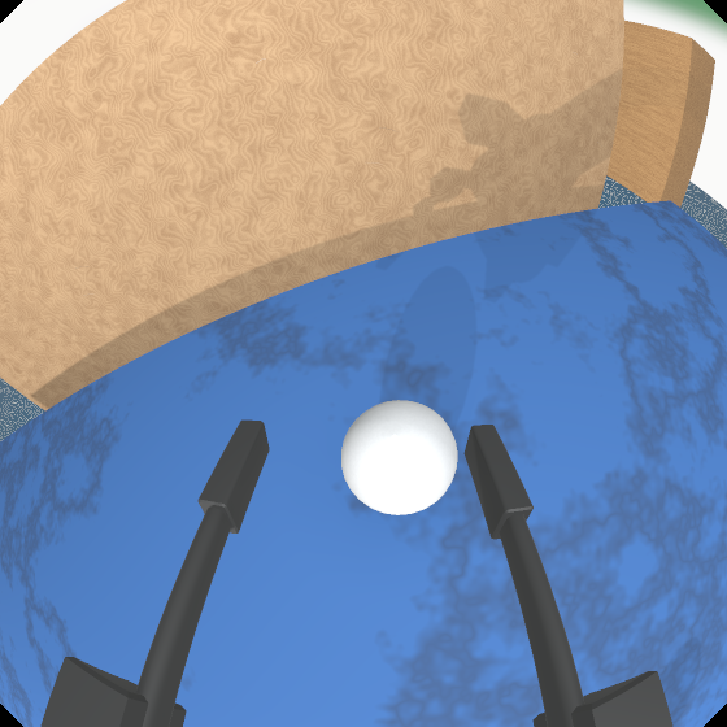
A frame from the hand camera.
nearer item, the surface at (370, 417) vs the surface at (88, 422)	surface at (370, 417)
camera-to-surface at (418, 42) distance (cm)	17
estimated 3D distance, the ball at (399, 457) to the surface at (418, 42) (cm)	33
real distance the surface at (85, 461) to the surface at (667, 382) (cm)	39
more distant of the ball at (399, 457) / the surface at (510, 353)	surface at (510, 353)
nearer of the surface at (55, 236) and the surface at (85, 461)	surface at (85, 461)
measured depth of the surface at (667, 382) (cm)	12
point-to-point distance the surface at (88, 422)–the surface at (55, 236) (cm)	21
